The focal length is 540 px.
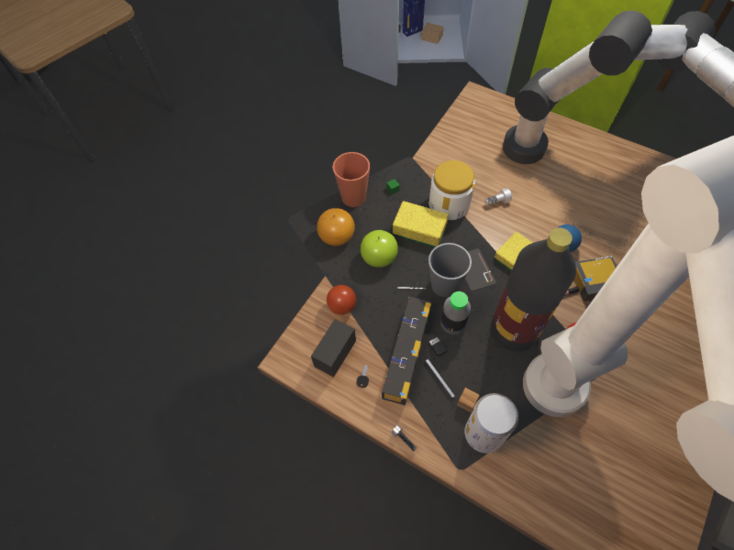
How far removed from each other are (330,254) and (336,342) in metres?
0.225

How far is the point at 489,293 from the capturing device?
104.9 centimetres

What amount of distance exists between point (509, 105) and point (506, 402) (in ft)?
2.559

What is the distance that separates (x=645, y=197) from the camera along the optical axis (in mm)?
503

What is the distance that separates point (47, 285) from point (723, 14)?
2841 millimetres

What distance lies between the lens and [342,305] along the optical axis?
994 mm

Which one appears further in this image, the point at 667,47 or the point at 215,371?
the point at 215,371

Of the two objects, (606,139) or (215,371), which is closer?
(606,139)

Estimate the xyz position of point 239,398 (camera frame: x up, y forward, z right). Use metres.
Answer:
(-0.377, 1.655, -0.391)

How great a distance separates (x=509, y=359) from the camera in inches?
38.64

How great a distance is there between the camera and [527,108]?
108.9 cm

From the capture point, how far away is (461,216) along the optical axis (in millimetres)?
1130

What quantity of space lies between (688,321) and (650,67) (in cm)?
175.4

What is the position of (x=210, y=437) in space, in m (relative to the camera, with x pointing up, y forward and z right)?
(-0.481, 1.598, -0.462)

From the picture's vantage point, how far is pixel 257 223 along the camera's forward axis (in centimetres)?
198.0

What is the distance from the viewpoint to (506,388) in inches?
37.61

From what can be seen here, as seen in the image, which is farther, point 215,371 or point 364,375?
point 215,371
